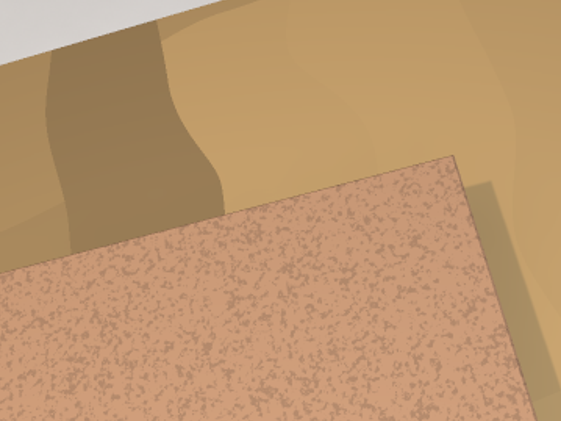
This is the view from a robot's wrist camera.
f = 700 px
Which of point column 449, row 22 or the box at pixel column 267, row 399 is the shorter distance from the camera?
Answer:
the box at pixel column 267, row 399
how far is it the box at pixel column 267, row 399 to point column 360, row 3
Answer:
7.0 inches
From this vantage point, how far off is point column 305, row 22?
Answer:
11.9 inches
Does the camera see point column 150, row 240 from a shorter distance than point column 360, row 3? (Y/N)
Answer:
Y
